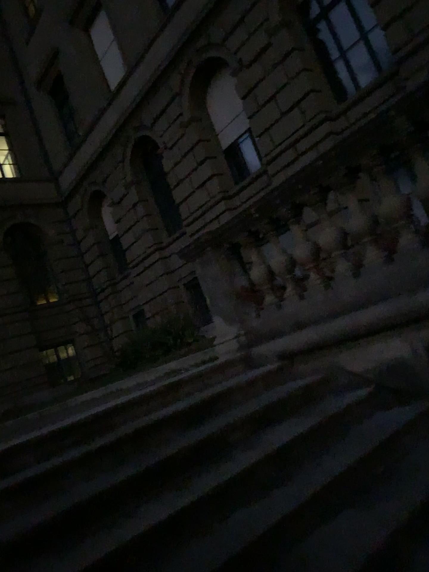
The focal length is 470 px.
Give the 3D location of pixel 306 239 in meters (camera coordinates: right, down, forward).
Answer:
(0.69, -0.30, 3.54)

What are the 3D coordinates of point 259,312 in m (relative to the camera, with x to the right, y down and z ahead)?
(0.38, 0.27, 3.95)

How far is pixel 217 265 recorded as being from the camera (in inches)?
165

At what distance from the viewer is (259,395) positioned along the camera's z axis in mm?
3084

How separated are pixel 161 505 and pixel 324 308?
75.5 inches

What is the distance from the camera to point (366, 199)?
3117mm

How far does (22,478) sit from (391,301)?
7.37 ft

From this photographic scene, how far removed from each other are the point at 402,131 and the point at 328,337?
53.4 inches

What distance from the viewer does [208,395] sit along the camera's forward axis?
311 cm

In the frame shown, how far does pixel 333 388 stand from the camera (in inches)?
122

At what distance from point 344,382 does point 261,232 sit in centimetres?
136

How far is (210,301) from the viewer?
13.9 ft

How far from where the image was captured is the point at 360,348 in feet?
10.2

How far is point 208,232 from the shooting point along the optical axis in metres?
4.10

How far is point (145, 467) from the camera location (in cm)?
233

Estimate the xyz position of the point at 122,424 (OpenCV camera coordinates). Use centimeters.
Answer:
(-54, 86, 281)
